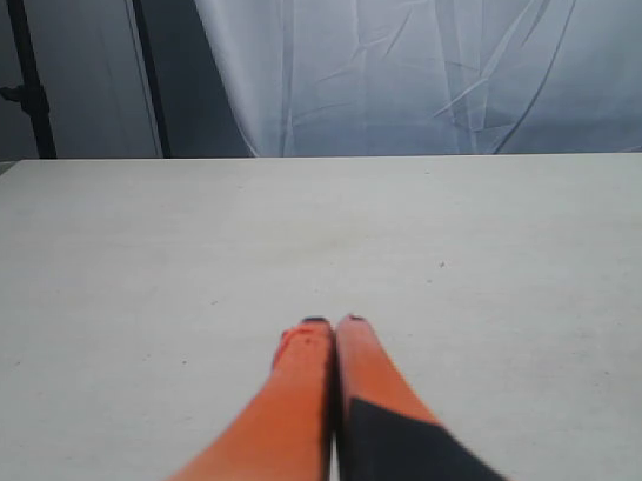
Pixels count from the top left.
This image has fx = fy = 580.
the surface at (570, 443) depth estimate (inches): 13.2
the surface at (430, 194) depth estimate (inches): 23.5
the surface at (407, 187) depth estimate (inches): 24.1
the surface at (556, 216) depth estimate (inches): 21.5
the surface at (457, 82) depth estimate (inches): 28.1
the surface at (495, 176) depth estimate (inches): 24.6
